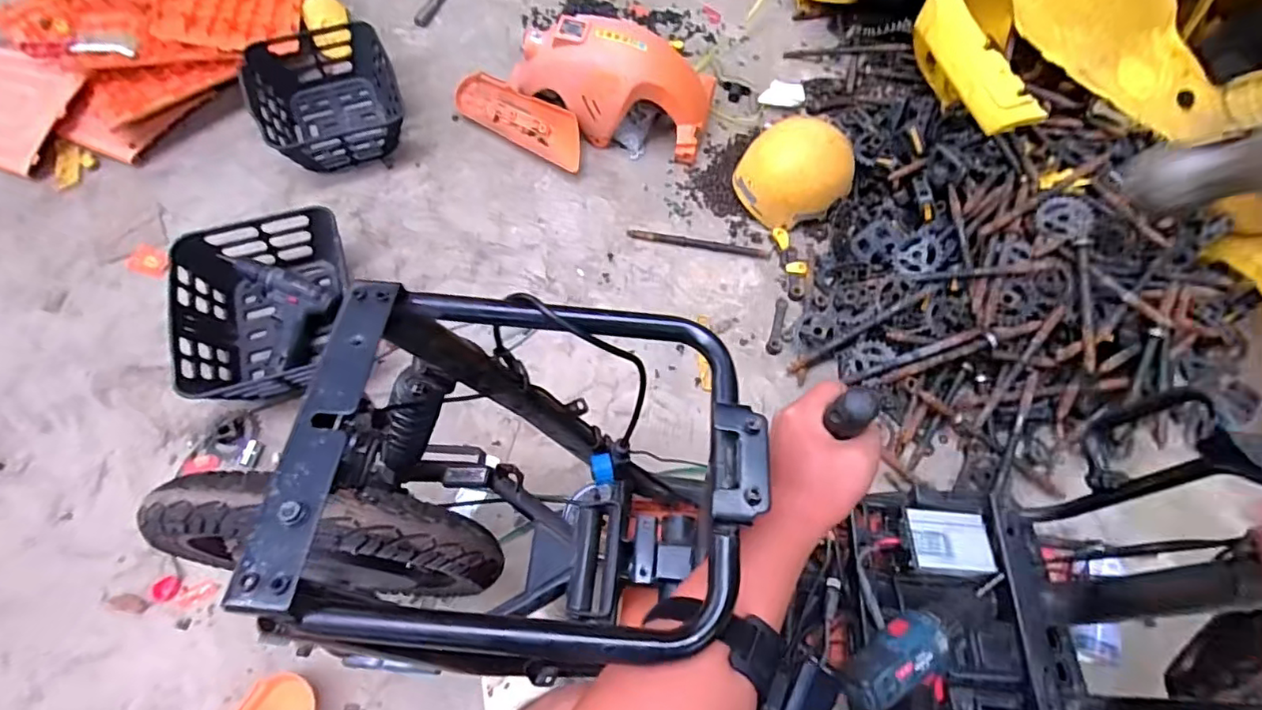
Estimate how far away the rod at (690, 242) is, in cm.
119.3
